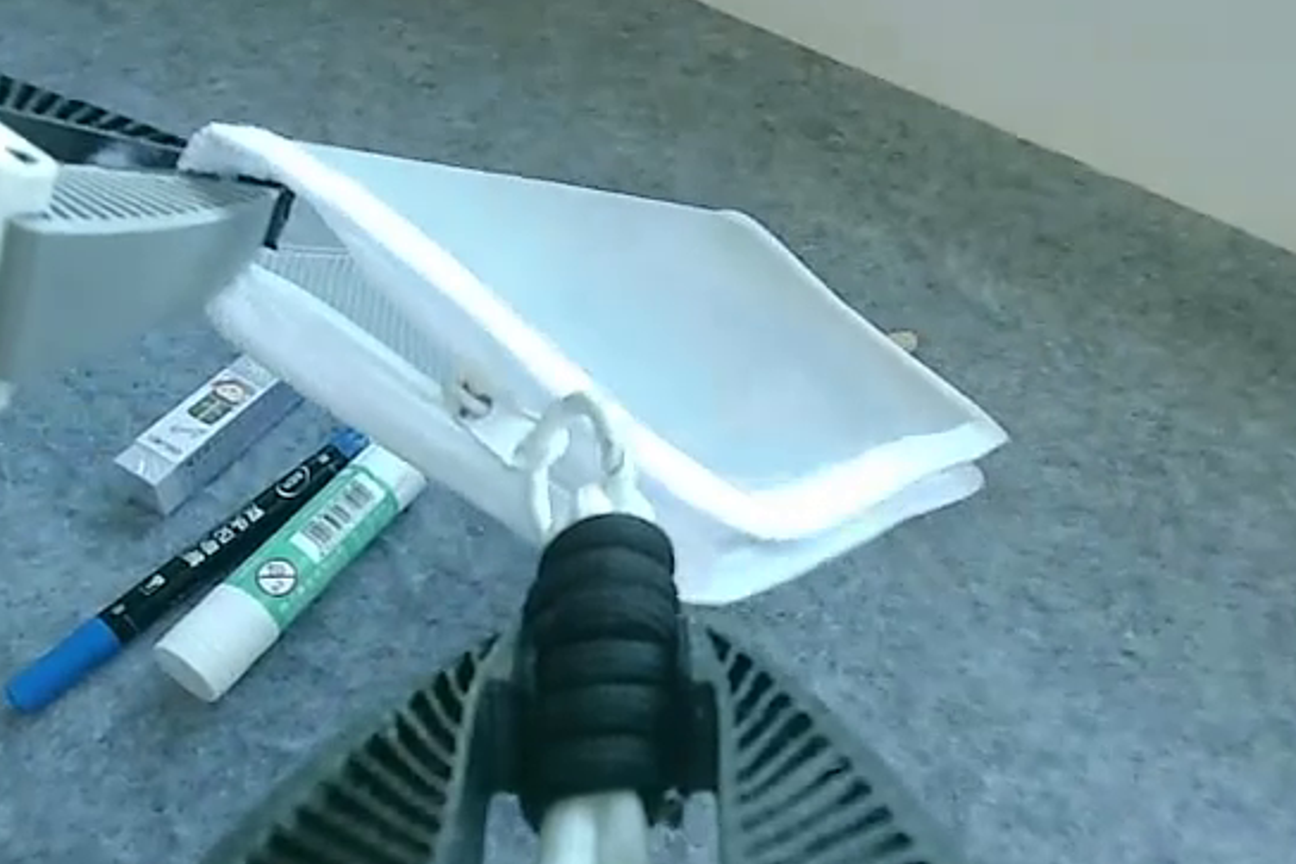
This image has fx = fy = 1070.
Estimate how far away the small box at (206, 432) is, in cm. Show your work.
Physical size ~ 2.1 cm
Endpoints: (182, 403), (230, 462)
Size in the image = sqrt((230 - 182)**2 + (462 - 403)**2) = 76 px
Distance from the camera = focal length * physical size / size in the image = 1070 * 2.1 / 76 = 29.6 cm
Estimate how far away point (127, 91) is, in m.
0.442
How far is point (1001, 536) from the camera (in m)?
0.329
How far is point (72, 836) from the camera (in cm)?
23.8
